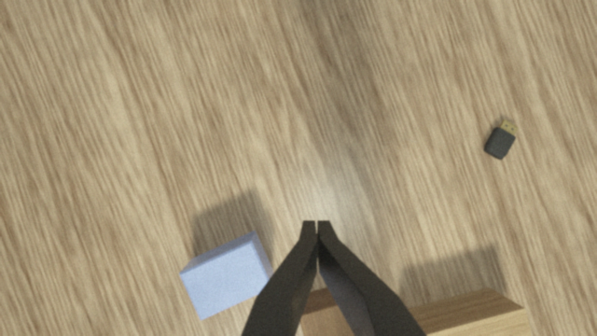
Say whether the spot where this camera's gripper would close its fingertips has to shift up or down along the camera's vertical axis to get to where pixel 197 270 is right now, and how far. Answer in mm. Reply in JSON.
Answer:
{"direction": "down", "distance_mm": 47}

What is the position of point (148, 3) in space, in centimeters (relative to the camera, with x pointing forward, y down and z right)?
(32.5, -13.6, -12.4)

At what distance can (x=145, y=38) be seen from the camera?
12.81 inches

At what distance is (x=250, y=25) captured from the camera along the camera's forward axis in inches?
12.98

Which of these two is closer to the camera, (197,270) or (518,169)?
(197,270)

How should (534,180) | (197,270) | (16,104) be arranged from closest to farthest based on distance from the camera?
(197,270), (16,104), (534,180)

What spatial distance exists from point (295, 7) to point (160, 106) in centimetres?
14.2

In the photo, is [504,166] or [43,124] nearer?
[43,124]

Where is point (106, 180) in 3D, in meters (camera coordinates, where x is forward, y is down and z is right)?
(0.325, 0.010, -0.160)

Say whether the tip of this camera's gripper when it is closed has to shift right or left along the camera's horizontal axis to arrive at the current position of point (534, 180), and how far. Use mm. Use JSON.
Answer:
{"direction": "right", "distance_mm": 201}

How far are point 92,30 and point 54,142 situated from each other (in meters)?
0.097

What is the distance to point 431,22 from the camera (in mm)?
338

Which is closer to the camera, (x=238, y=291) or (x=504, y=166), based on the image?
(x=238, y=291)

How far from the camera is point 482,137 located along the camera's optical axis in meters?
0.342

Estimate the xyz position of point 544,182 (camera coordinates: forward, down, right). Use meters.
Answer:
(0.345, 0.013, 0.217)

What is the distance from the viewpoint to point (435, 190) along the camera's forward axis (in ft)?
1.116

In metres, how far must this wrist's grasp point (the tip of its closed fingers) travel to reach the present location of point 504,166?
0.254

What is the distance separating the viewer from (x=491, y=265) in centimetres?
34.4

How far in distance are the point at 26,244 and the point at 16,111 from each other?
0.110 m

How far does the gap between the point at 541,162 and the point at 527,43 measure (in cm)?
10.5

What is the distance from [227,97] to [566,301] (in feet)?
1.141

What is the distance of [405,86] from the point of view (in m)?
0.337

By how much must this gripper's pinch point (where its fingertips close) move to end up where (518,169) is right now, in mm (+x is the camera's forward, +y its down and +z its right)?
(184, -27, 187)

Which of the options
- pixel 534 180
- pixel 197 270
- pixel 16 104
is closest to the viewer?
pixel 197 270

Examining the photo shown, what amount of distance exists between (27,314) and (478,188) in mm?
396

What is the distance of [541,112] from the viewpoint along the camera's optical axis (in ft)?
1.129

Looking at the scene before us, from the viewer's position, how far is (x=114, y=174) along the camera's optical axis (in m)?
0.325
